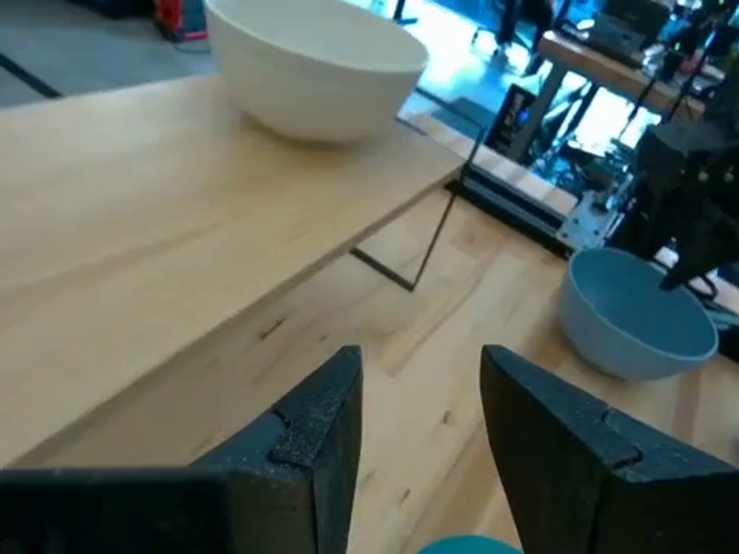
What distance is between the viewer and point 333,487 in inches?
2.81

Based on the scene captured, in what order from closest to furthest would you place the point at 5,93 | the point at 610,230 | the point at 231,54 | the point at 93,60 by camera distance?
the point at 231,54
the point at 610,230
the point at 5,93
the point at 93,60

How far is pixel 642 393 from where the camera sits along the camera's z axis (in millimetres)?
487

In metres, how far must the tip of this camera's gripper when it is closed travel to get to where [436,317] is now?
0.391

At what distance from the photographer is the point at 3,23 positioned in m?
2.697

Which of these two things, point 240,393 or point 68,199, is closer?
point 68,199

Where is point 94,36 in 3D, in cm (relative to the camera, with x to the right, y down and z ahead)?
(-159.3, -139.7, 289.7)

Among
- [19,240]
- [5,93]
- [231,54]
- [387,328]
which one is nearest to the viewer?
[19,240]

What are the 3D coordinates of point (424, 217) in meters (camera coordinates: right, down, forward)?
(0.069, -0.075, 0.631)

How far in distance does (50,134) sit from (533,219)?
55.2cm

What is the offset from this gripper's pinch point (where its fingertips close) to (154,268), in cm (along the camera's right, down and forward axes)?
(-11.4, -2.4, 12.8)

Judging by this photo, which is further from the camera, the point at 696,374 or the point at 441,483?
the point at 696,374

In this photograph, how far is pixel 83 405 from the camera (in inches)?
7.06

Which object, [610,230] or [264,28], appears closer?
[264,28]

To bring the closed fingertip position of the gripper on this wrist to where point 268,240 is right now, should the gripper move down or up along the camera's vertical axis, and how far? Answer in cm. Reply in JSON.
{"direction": "up", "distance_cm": 4.0}

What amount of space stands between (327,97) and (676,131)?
0.946 ft

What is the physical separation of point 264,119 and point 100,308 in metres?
0.168

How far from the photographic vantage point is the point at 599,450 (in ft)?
0.203

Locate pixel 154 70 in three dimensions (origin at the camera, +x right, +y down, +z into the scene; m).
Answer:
(-1.177, -1.135, 2.740)

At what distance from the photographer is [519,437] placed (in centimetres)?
8.4

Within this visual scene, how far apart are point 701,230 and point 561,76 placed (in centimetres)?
177.4

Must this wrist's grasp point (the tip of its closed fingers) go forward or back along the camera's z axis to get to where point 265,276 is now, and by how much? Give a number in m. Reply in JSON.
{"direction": "forward", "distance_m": 0.146}

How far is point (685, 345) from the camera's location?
1.567 ft

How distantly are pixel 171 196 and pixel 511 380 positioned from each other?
0.243 meters

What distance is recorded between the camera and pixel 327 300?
47.4 cm

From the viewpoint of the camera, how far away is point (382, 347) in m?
0.446

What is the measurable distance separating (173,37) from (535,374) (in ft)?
12.003
